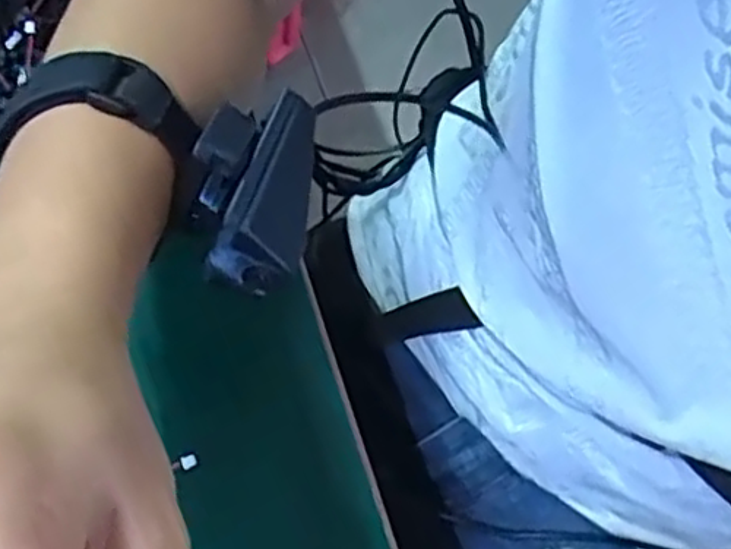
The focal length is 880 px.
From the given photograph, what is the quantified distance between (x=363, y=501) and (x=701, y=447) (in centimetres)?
15.0

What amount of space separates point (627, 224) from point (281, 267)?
0.153 metres

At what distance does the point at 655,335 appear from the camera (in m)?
0.376

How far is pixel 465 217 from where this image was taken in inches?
18.20

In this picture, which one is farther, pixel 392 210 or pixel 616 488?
pixel 392 210

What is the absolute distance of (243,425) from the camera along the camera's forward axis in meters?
0.327

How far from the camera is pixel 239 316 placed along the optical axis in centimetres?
32.1

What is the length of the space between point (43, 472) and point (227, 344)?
0.183m

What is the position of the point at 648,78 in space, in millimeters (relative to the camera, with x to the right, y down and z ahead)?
(94, -66, 308)

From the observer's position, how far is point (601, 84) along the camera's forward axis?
0.312m

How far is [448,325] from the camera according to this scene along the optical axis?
465mm

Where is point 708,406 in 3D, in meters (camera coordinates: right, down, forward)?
(0.140, 0.054, 0.381)

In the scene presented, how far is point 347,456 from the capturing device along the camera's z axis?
0.339 meters

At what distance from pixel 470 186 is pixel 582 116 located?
0.145 metres

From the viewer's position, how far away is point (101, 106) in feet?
0.824

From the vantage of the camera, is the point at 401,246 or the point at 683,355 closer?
the point at 683,355

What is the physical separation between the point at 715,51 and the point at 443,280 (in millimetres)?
212

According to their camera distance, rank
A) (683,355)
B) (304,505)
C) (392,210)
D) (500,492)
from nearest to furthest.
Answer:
(304,505), (683,355), (500,492), (392,210)

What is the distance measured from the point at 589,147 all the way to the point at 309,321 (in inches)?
4.75

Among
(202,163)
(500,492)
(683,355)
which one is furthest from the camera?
(500,492)

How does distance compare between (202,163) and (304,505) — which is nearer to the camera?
(202,163)

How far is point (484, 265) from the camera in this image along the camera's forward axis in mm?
444

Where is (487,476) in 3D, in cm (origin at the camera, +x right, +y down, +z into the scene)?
(6.2, 10.4, 46.0)
